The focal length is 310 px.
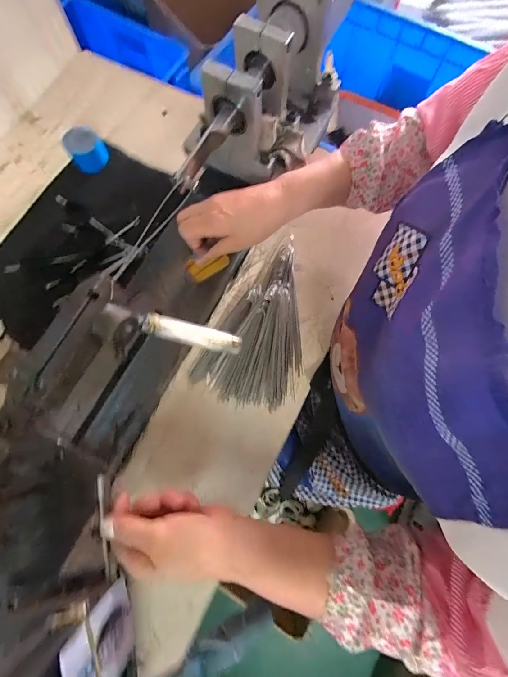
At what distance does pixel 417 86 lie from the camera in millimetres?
736

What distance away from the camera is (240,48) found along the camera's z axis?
32.5 centimetres

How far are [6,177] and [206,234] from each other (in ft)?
1.281

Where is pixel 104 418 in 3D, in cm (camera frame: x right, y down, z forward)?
(-16.9, 9.0, 35.3)

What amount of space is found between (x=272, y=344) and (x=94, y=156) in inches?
15.13

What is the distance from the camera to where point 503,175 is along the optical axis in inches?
7.12

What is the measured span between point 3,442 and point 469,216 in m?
0.355

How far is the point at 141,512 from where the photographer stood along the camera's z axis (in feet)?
0.946

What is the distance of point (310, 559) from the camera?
0.876ft

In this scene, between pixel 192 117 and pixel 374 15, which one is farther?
pixel 374 15

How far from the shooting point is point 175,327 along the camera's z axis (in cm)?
29.0

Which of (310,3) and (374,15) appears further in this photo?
(374,15)

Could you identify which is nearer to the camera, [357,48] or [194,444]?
[194,444]

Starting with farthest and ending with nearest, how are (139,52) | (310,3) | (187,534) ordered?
1. (139,52)
2. (310,3)
3. (187,534)

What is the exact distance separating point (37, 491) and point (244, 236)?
34.5 cm

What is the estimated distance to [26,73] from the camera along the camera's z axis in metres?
0.495

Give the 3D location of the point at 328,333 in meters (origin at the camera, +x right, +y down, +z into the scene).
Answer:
(0.102, -0.006, 0.428)

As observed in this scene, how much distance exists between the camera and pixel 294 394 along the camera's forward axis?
0.402 metres

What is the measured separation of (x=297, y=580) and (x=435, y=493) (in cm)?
13.4

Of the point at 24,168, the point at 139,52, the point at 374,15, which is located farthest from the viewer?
the point at 139,52

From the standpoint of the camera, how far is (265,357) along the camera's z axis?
407mm

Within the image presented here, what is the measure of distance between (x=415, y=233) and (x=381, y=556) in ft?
0.922

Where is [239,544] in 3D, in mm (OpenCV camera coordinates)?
(-12, 175, 266)
